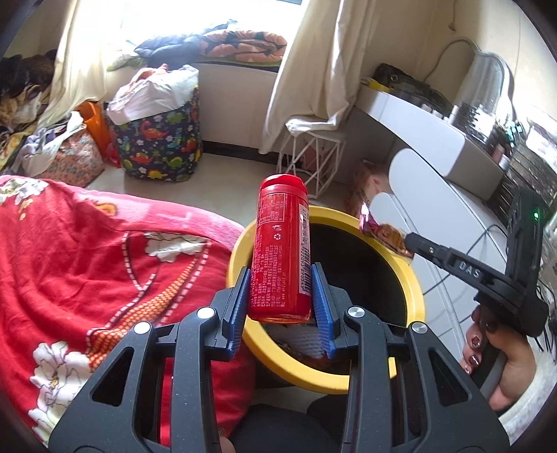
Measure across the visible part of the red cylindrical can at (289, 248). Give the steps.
True span ≈ 3.2 cm
Edges: (253, 247), (310, 250)
Span in pixels = √((310 − 253)² + (250 − 247)²) = 57 px
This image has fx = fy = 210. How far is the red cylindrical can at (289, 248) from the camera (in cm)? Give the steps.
Depth = focal length × true span ÷ span in pixels = 210 × 3.2 ÷ 57 = 11.8 cm
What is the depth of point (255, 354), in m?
0.166
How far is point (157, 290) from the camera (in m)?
0.197
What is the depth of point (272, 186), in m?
0.134
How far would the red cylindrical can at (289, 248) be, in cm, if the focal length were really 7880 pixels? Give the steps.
Depth = focal length × true span ÷ span in pixels = 7880 × 3.2 ÷ 57 = 442.4 cm
